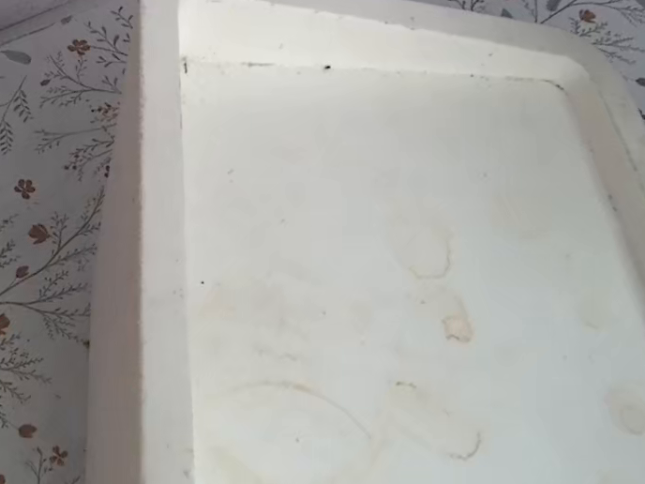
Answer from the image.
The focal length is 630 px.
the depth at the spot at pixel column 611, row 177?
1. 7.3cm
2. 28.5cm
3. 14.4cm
2.
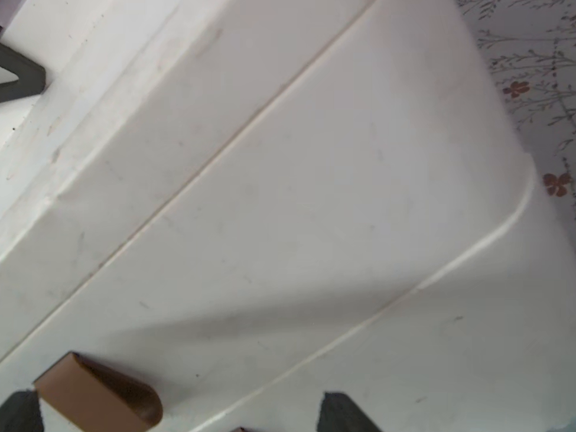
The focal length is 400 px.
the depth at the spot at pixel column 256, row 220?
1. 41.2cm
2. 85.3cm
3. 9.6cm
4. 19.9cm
3.
